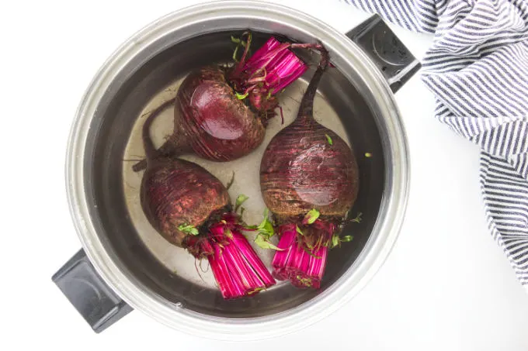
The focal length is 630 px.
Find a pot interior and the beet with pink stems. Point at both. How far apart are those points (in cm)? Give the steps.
Pot interior: pixel (126, 189), depth ~ 50.5 cm
Beet with pink stems: pixel (307, 190), depth ~ 45.9 cm
Offset in the image plane ~ 14.2 cm
Depth offset = 50.5 - 45.9 = 4.6 cm
Distance = sqrt(offset in the image plane**2 + depth offset**2) = sqrt(14.2**2 + 4.6**2) = 14.9 cm
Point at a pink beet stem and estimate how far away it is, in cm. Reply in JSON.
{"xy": [236, 262], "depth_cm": 48.6}
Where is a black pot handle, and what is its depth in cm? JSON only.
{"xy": [90, 293], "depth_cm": 45.4}
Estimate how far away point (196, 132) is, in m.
0.465
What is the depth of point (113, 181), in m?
0.490
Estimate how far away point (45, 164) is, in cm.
49.7
